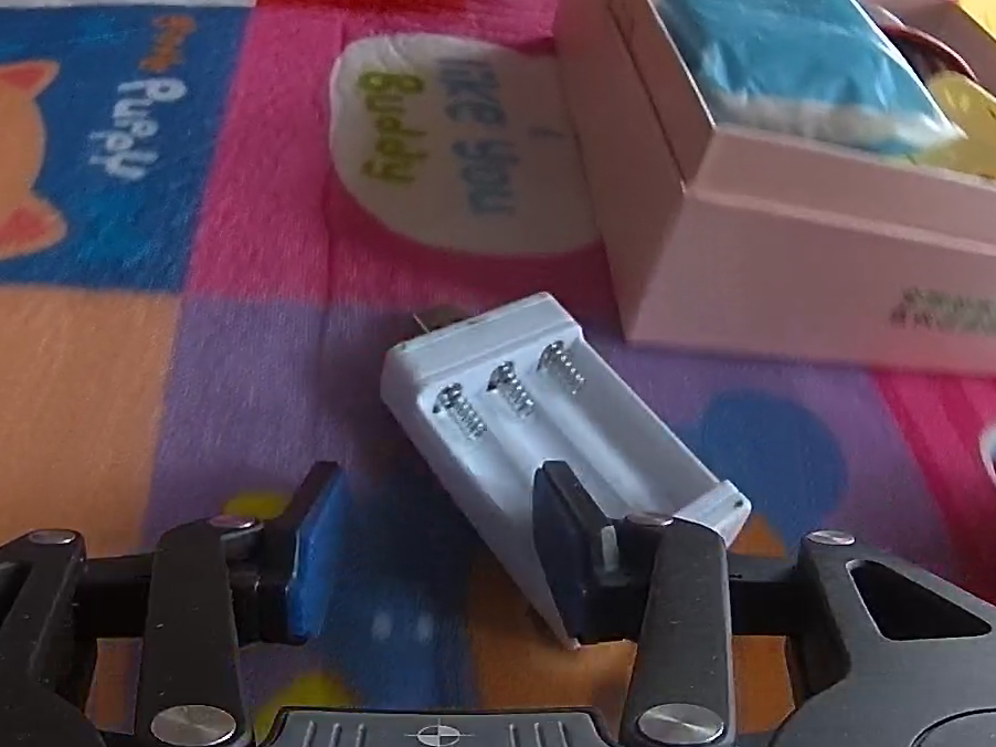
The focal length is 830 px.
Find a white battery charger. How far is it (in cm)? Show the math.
Location: (502, 391)
Endpoints: (467, 515), (633, 391)
Size in pixels = √((633 - 467)² + (515 - 391)²) = 207 px
Real size ≈ 4.2 cm
Distance = focal length × real size / size in pixels = 830 × 4.2 / 207 = 16.8 cm
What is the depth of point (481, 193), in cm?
25.9
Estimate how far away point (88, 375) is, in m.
0.18
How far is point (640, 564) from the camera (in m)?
0.10
